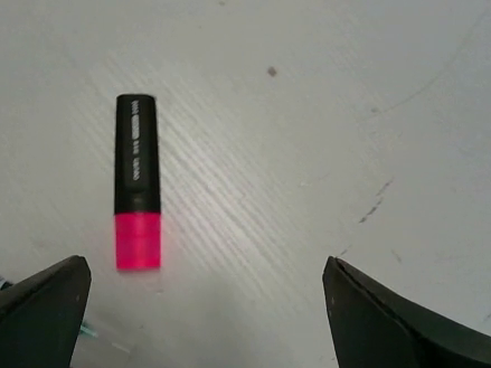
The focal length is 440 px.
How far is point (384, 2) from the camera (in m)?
0.297
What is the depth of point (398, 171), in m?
0.289
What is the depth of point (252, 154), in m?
0.278
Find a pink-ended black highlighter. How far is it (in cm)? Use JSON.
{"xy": [138, 200], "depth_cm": 25.3}
